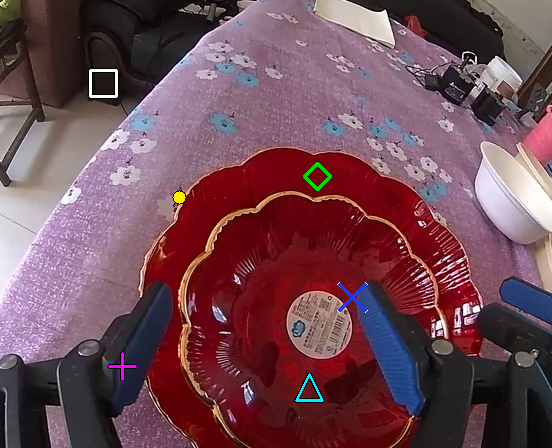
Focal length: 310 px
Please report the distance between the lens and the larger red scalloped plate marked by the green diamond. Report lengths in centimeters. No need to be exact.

About 19 cm

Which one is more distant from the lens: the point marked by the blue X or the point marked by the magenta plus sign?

The point marked by the blue X

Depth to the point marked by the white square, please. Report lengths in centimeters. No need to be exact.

About 110 cm

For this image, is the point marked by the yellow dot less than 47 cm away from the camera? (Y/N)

Y

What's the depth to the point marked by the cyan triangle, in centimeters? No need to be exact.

About 16 cm

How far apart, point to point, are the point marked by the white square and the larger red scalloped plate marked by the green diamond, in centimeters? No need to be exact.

About 134 cm

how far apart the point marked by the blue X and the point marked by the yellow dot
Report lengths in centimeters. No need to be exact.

About 13 cm

